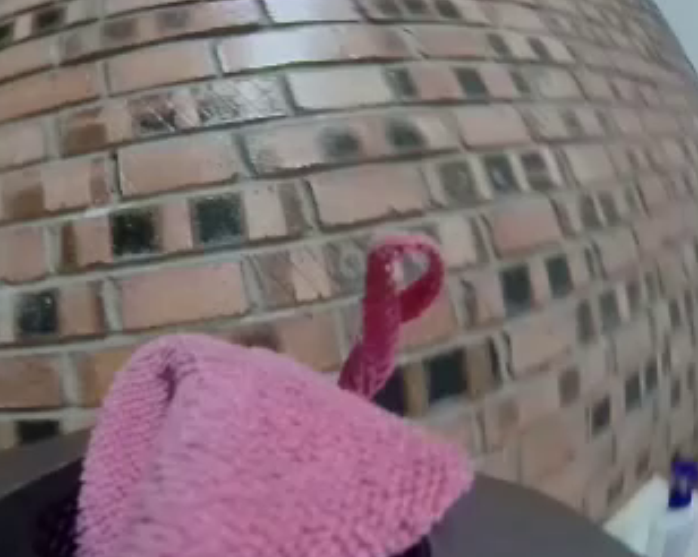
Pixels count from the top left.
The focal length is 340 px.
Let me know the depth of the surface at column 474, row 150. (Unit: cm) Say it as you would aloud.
thirty-nine centimetres
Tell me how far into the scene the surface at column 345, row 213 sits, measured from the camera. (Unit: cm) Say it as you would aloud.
thirty-two centimetres
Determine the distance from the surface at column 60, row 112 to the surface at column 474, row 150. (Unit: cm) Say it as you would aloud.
forty-five centimetres
